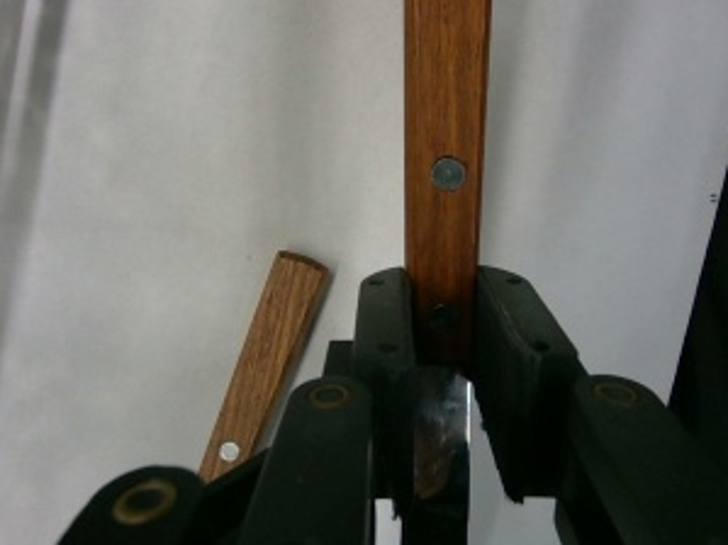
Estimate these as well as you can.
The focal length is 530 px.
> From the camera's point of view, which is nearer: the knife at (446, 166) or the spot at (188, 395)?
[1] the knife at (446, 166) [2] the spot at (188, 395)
1
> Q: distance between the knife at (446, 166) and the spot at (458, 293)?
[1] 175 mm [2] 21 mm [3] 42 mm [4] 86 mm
2
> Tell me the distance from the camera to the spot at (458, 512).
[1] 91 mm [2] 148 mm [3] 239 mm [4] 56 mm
1
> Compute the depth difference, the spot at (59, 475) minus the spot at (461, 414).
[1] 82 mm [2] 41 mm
1
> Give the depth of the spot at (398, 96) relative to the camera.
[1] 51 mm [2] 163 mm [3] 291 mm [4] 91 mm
2
